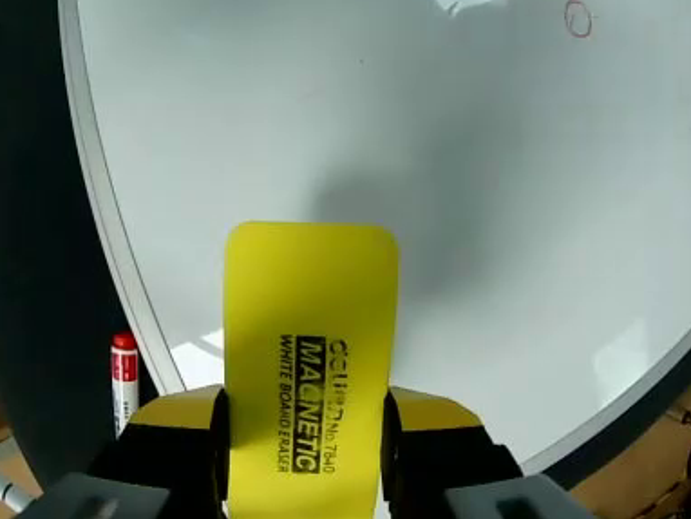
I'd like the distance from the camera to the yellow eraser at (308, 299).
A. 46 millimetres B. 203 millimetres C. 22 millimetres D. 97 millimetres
D
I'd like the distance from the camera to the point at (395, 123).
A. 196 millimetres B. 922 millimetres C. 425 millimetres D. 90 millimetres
A
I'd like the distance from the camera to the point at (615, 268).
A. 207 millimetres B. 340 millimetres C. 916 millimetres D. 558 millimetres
A
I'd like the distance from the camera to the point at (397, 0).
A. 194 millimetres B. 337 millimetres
A
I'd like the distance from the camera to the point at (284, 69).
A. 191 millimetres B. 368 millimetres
A
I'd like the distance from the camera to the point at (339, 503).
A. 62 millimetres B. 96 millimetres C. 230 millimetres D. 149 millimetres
B
